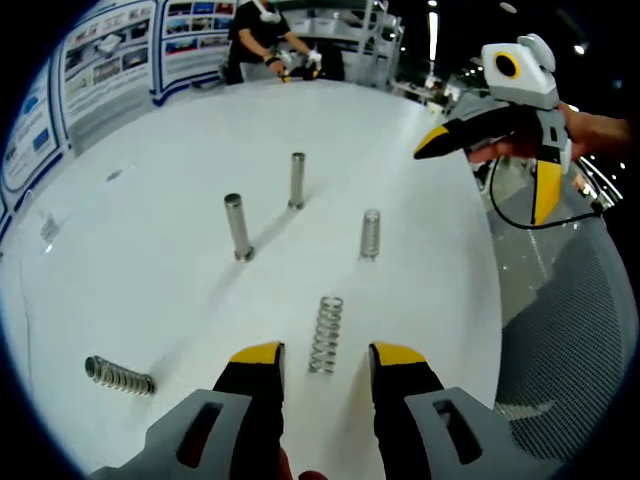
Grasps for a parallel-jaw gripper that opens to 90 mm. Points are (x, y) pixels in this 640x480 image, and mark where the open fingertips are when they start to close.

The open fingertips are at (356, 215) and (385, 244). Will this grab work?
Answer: No

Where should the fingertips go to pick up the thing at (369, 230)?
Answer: [[350, 227], [388, 236]]

